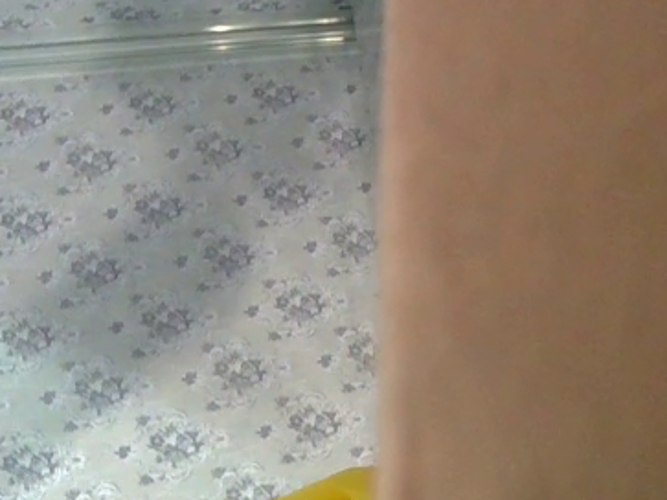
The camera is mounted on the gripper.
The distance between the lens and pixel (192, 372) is 70.1 centimeters.
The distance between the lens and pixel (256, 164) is 76.1 centimeters.
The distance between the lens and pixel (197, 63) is 78.7 centimeters.
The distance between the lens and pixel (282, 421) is 69.3 centimeters.
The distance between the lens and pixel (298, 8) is 77.2 centimeters.
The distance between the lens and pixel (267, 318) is 71.8 centimeters.
